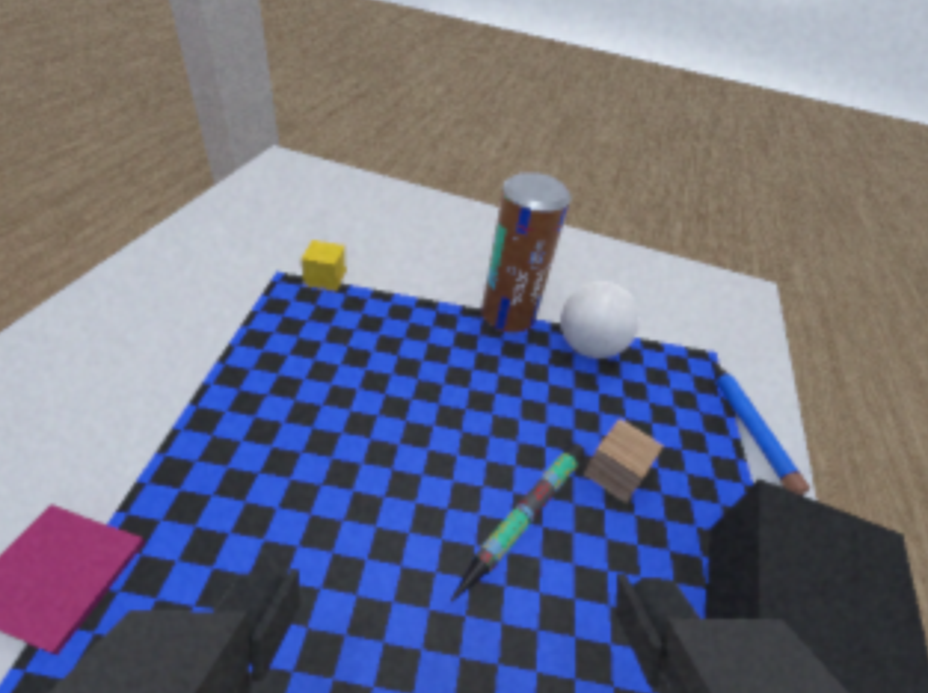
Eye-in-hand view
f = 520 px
### Distance between end-effector fingertips and the box at x=837, y=608?
a: 24.4cm
b: 12.7cm
a: 24.4cm

### how far forward along the gripper's pointing direction is the point at x=19, y=481 relative to the finger tips
a: 31.2cm
b: 19.5cm
c: 12.2cm
b: 19.5cm

### Should you shift left or right to be lined up with the cube at x=324, y=265?
a: left
b: right
a: left

### If the end effector should aim straight at the ball at x=600, y=318, what in-plane move is needed?
a: left: 11.1cm, down: 4.0cm
b: right: 11.1cm, down: 4.0cm
c: left: 11.1cm, up: 4.0cm
d: right: 11.1cm, up: 4.0cm
d: right: 11.1cm, up: 4.0cm

### Depth of the tile at x=48, y=578 from the viewer?
a: 20.0cm
b: 28.8cm
b: 28.8cm

